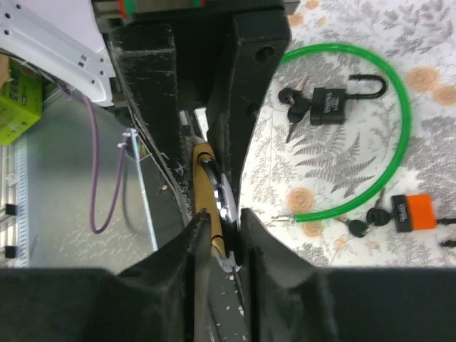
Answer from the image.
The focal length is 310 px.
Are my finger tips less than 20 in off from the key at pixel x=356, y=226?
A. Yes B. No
A
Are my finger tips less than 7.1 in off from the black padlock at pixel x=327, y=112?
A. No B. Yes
A
